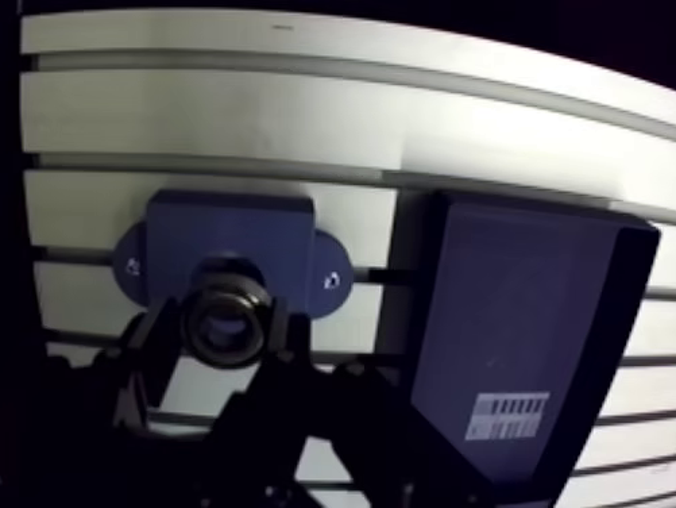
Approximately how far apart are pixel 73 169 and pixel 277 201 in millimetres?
106

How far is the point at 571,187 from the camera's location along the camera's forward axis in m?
0.25

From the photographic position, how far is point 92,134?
223 mm

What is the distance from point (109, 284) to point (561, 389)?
0.27 metres

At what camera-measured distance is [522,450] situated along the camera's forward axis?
0.31m

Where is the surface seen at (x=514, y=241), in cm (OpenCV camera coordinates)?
(9.1, -0.7, 25.6)

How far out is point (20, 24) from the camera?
0.659 feet

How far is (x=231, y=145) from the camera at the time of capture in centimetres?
23.2

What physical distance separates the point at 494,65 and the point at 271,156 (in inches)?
4.55

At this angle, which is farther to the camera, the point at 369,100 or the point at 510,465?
the point at 510,465

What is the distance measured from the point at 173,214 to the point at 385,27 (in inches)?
4.99

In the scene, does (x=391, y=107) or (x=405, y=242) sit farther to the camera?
(x=405, y=242)

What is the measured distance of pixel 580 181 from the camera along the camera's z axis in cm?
25.4

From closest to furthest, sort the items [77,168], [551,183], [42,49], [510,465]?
[42,49], [77,168], [551,183], [510,465]

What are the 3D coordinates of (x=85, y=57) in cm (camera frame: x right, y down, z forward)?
(-12.2, -9.7, 21.7)

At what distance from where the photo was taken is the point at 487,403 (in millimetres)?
291

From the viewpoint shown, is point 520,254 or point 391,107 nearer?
point 391,107

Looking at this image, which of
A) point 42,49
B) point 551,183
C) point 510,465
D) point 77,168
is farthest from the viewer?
point 510,465

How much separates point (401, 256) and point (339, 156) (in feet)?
0.20

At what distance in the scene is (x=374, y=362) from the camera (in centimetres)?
28.6

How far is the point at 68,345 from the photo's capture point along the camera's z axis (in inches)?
10.28

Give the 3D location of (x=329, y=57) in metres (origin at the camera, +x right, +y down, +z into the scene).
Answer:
(-0.003, -0.089, 0.223)

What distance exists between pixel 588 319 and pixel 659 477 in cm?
21.7
